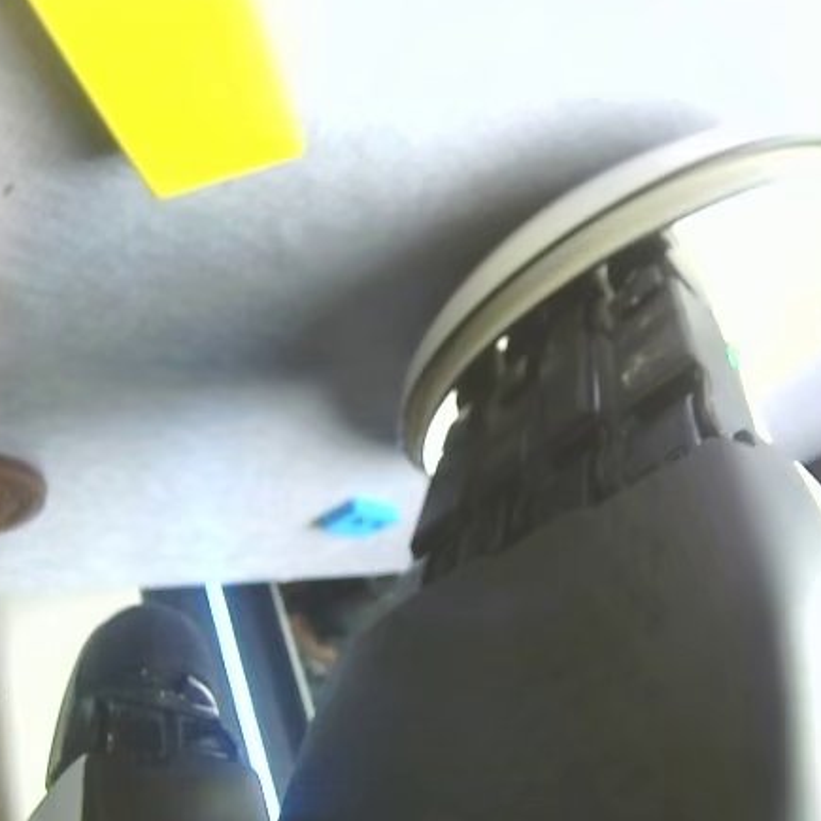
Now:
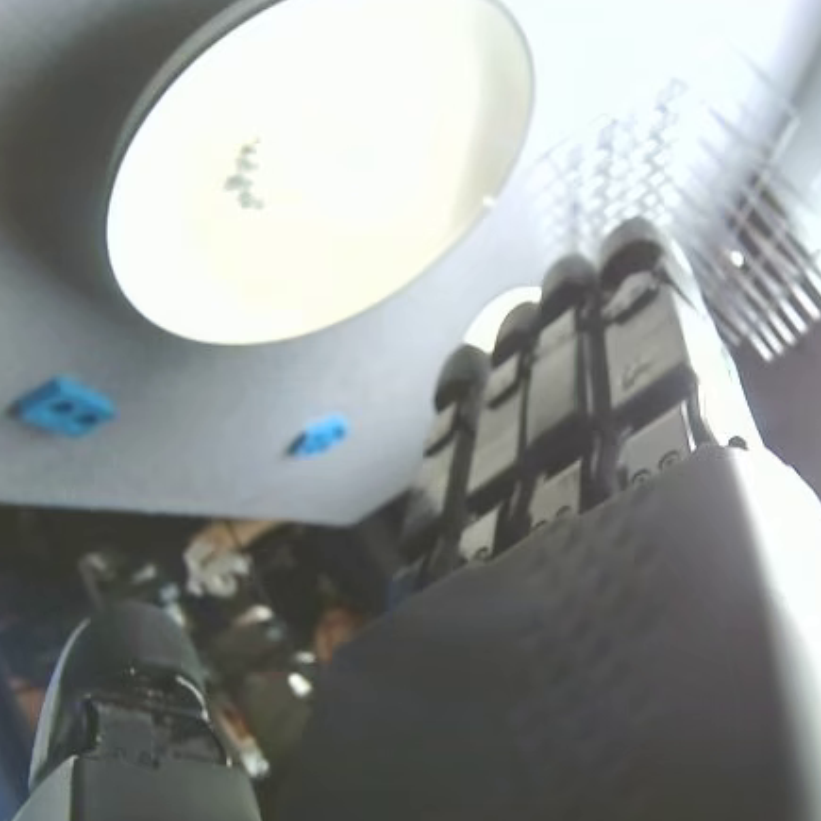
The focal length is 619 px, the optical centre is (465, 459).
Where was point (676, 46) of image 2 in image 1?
out of view
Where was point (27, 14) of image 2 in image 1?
[333, 256]
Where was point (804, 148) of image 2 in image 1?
out of view
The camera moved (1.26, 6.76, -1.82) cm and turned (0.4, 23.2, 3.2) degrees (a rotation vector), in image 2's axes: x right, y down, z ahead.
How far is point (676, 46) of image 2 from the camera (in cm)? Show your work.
Match in image 1: out of view, so can't triangulate
Depth: about 36.1 cm
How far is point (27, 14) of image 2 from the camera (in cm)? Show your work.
Match in image 1: (333, 256)
Lens distortion: too large to triangulate
Depth: about 16.1 cm
